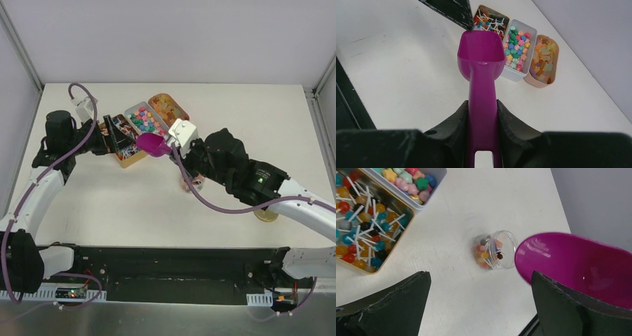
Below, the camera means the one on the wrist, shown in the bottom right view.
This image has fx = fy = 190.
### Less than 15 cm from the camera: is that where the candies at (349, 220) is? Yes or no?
no

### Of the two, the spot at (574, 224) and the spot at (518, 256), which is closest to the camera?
Pretty sure it's the spot at (518, 256).

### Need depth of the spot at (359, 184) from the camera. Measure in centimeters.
Approximately 27 cm.

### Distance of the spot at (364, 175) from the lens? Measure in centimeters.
25 cm, roughly.

